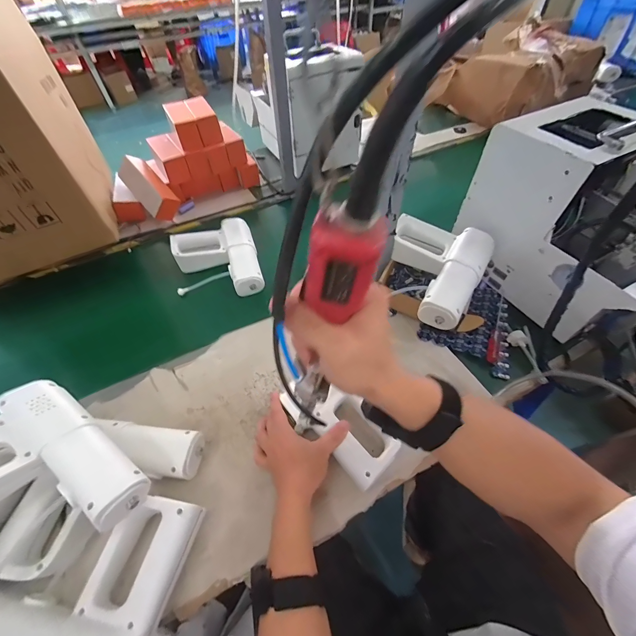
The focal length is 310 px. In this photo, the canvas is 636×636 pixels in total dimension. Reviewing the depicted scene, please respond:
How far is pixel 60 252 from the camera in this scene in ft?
2.168

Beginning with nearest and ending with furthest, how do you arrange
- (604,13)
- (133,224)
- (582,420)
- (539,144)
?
(539,144)
(133,224)
(582,420)
(604,13)

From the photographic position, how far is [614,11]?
4.280 feet

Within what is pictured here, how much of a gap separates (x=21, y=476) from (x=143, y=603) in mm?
237

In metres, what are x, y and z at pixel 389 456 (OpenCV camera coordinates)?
(0.093, 0.181, 0.397)

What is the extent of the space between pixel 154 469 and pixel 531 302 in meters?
0.674

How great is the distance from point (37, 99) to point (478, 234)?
34.07 inches

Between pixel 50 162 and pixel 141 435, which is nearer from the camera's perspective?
pixel 141 435

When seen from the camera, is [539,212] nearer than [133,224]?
Yes

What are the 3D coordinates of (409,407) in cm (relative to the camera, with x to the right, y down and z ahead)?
(7.4, 7.2, 24.9)

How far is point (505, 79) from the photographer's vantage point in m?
0.999

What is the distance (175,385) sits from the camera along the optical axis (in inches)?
20.43

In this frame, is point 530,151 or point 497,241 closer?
point 530,151

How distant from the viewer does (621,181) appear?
0.529 meters

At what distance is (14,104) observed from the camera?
1.684 feet

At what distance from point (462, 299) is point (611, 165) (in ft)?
1.012

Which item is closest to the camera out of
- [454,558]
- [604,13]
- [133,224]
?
[454,558]

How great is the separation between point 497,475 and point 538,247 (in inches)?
15.91

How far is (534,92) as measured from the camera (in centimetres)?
96.3

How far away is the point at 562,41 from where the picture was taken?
989 mm

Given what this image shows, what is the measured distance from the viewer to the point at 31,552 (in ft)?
1.160

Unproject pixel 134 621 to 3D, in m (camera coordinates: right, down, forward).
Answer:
(-0.191, 0.316, 0.311)

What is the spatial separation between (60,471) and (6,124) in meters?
0.591
